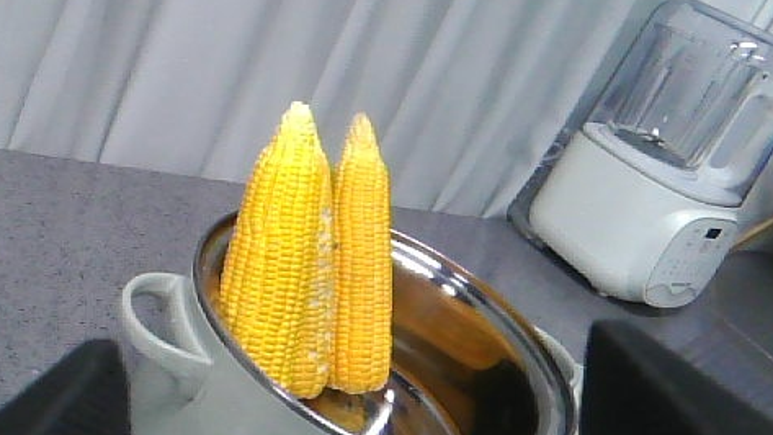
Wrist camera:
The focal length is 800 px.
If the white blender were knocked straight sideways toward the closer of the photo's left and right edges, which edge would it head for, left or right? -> Right.
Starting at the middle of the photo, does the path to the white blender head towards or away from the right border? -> Towards.
